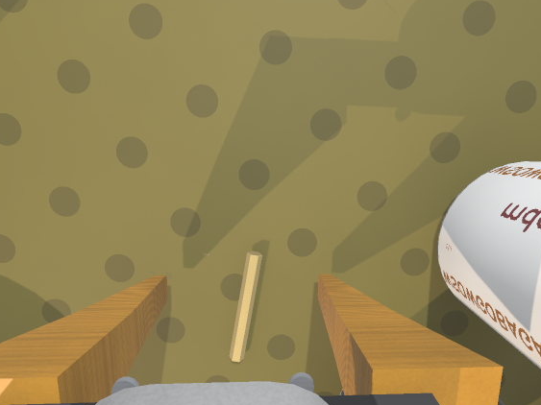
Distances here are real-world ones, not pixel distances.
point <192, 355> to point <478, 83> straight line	18.1 centimetres
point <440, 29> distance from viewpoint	13.4 centimetres
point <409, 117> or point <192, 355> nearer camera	point <409, 117>
